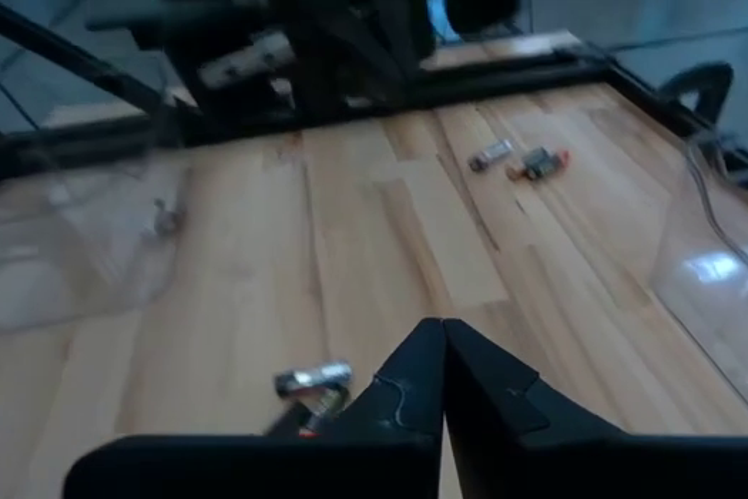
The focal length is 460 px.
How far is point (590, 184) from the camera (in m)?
0.429
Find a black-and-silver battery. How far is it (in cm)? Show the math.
Position in the image: (297, 379)
Edges: (276, 384), (351, 371)
Apparent size = sqrt((351 - 276)**2 + (384 - 371)**2) = 76 px
True size ~ 4.7 cm
Distance = focal length * true size / apparent size = 460 * 4.7 / 76 = 28.4 cm
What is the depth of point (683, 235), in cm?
37.2
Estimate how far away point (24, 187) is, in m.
0.497
